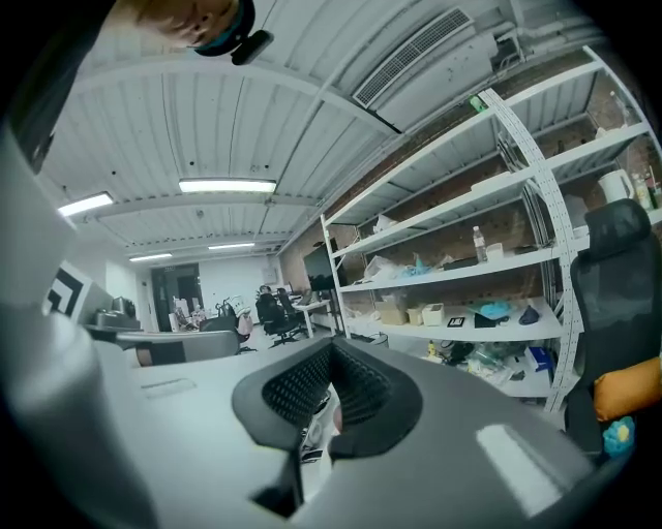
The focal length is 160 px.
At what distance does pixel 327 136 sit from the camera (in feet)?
5.214

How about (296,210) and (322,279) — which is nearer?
(322,279)

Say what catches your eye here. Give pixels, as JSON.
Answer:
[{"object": "shelving", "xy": [480, 268]}]

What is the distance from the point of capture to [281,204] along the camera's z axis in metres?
2.554

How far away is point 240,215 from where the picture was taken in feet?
9.490

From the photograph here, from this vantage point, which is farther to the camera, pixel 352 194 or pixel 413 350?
pixel 352 194

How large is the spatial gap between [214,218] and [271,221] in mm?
1299

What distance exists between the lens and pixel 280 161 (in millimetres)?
1821

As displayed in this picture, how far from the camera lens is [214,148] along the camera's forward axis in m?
1.256

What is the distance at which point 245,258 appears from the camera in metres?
5.053

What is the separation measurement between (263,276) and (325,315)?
3106 mm

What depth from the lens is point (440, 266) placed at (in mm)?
1119

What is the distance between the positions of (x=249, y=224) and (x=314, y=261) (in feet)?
6.893

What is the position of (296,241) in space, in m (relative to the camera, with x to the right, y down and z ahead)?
(-1.041, -0.542, 4.209)

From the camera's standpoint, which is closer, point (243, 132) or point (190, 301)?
point (243, 132)

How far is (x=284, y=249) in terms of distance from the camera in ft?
16.696

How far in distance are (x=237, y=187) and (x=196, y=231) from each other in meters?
2.517

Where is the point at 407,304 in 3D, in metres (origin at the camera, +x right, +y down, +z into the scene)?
(0.637, 0.381, 1.258)
